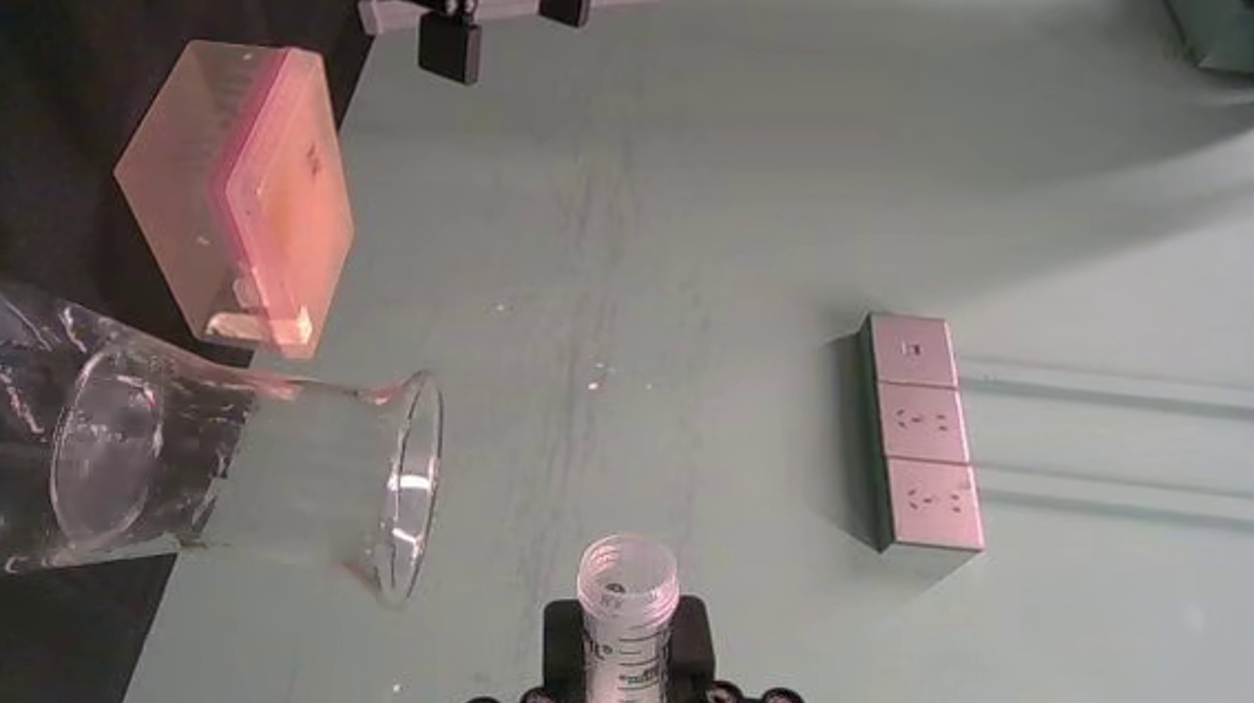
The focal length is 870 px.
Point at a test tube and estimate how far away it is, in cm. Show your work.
Location: (629, 673)
Edges: (584, 667), (666, 667)
Size in pixels = 666 - 584 = 82 px
Physical size ≈ 1.4 cm
Distance = focal length · physical size / size in pixels = 870 · 1.4 / 82 = 14.9 cm
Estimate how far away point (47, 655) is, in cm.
31.9
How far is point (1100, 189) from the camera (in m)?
1.083
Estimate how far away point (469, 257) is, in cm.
94.3
